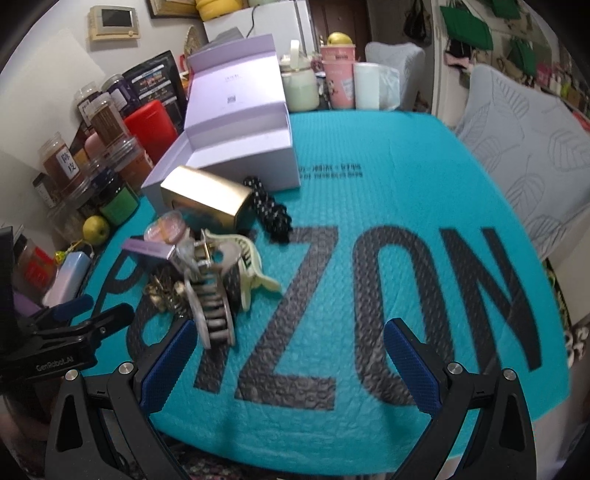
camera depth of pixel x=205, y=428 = 4.9 in
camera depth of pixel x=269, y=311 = 7.4 in
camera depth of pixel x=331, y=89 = 17.5 in
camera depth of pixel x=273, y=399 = 5.4 in
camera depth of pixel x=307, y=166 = 12.4 in
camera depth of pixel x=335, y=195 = 10.4 in
